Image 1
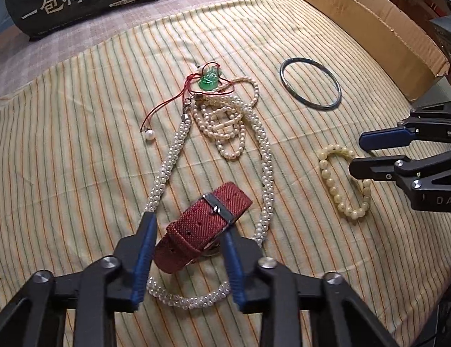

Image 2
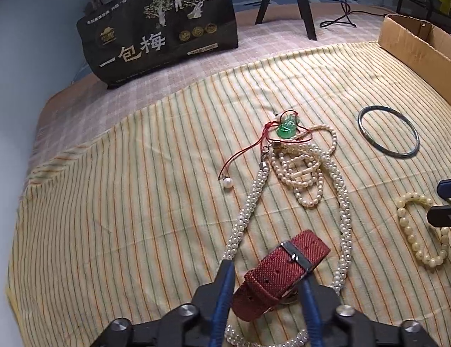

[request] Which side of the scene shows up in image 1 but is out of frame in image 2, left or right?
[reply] right
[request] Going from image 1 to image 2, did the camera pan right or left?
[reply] left
